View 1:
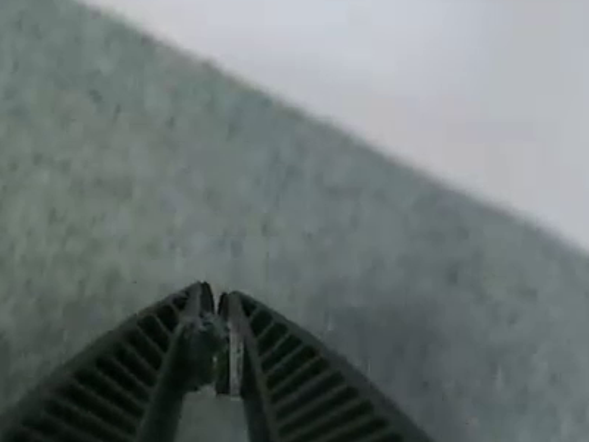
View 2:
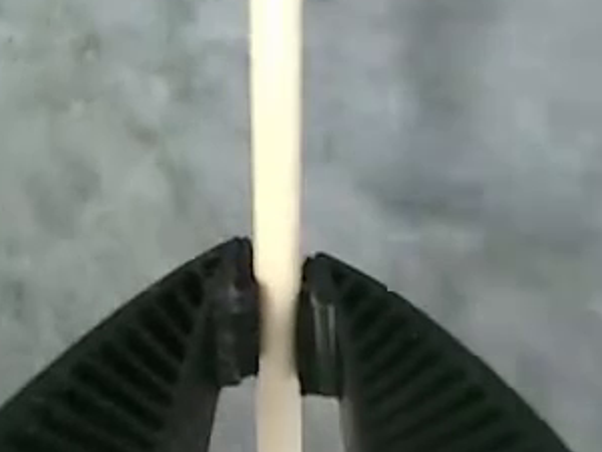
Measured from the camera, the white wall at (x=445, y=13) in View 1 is 31 centimeters away.
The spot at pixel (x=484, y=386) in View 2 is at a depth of 10 centimeters.
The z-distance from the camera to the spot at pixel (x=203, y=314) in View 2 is 12 centimeters.
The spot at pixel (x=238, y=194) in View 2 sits 18 centimeters from the camera.
